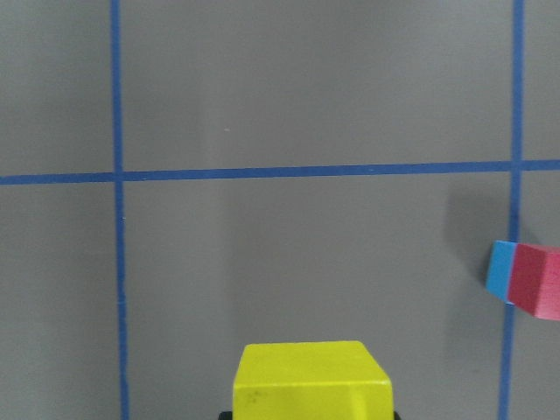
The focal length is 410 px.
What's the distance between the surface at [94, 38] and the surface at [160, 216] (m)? That's roughly 0.199 meters.
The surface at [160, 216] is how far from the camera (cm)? Around 43.3 centimeters.
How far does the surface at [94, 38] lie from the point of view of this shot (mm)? Its depth is about 426 millimeters.
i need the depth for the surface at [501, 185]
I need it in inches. Close to 15.5 inches.
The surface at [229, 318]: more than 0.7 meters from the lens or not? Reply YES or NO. NO.
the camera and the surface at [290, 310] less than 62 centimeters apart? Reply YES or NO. YES.
